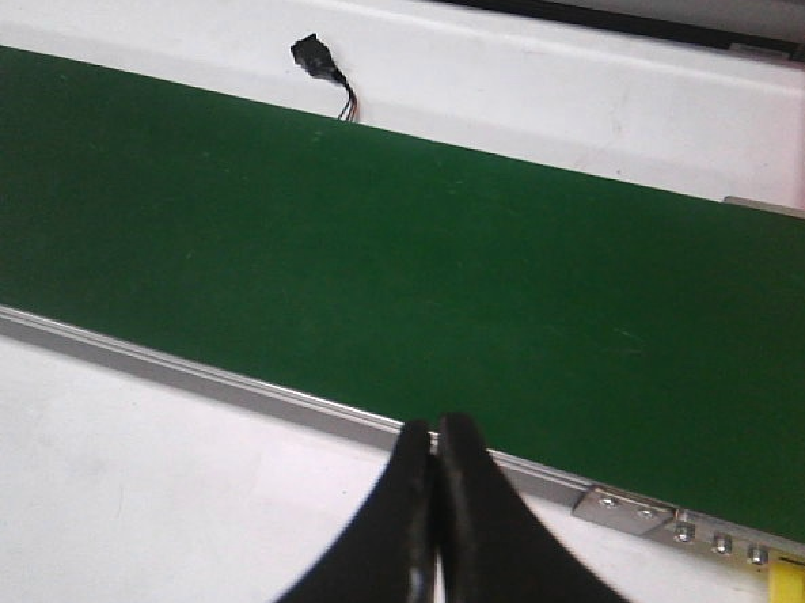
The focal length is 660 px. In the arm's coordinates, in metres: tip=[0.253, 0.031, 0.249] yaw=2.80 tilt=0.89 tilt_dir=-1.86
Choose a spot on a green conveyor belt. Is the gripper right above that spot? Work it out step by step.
Green conveyor belt: at (409, 249)
Where the gripper would land: (470, 582)
Gap right in the image: about -0.021 m
Gap up in the image: about 0.145 m
Image right, in the arm's axes = (cos(yaw), sin(yaw)) = (cos(2.80), sin(2.80)) = (-0.942, 0.335)
Image up, in the arm's axes = (-sin(yaw), cos(yaw)) = (-0.335, -0.942)
Move = gap right * image right + gap up * image up = -0.021 * (-0.942, 0.335) + 0.145 * (-0.335, -0.942) = (-0.029, -0.144) m
Goal = tip + move = (0.253, 0.031) + (-0.029, -0.144) = (0.224, -0.113) m
Distance to move = sqrt((-0.029)^2 + (-0.144)^2) = 0.147 m
Lined up (within 0.02 m)? 0.147 >= 0.02, so no
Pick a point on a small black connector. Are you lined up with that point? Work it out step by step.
Small black connector: at (314, 55)
Where the gripper would land: (470, 582)
Gap right in the image: about -0.088 m
Gap up in the image: about 0.334 m
Image right, in the arm's axes = (cos(yaw), sin(yaw)) = (cos(2.80), sin(2.80)) = (-0.942, 0.335)
Image up, in the arm's axes = (-sin(yaw), cos(yaw)) = (-0.335, -0.942)
Move = gap right * image right + gap up * image up = -0.088 * (-0.942, 0.335) + 0.334 * (-0.335, -0.942) = (-0.029, -0.344) m
Goal = tip + move = (0.253, 0.031) + (-0.029, -0.344) = (0.224, -0.313) m
Distance to move = sqrt((-0.029)^2 + (-0.344)^2) = 0.345 m
Lined up (within 0.02 m)? 0.345 >= 0.02, so no
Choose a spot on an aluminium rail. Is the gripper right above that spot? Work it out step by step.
Aluminium rail: at (246, 385)
Where the gripper would land: (470, 582)
Gap right in the image: about -0.095 m
Gap up in the image: about 0.084 m
Image right, in the arm's axes = (cos(yaw), sin(yaw)) = (cos(2.80), sin(2.80)) = (-0.942, 0.335)
Image up, in the arm's axes = (-sin(yaw), cos(yaw)) = (-0.335, -0.942)
Move = gap right * image right + gap up * image up = -0.095 * (-0.942, 0.335) + 0.084 * (-0.335, -0.942) = (0.061, -0.111) m
Goal = tip + move = (0.253, 0.031) + (0.061, -0.111) = (0.314, -0.080) m
Distance to move = sqrt(0.061^2 + (-0.111)^2) = 0.127 m
Lined up (within 0.02 m)? 0.127 >= 0.02, so no
